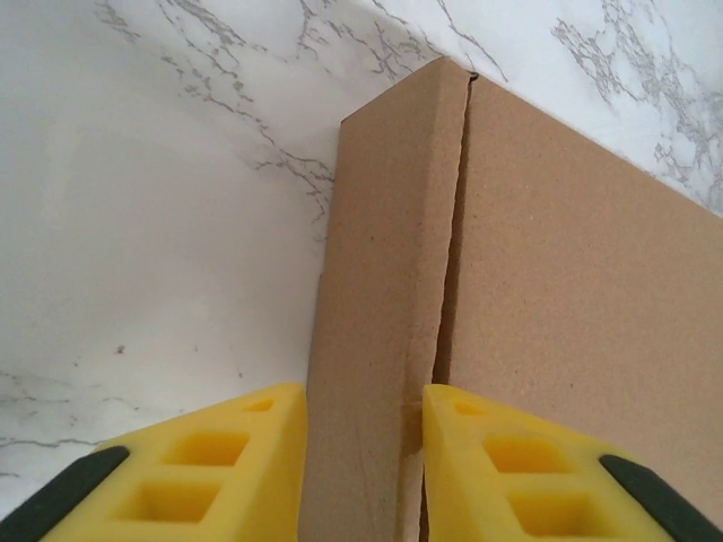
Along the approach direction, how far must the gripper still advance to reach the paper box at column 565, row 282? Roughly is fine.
approx. 4 centimetres

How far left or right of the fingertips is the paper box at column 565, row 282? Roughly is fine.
right 5 centimetres

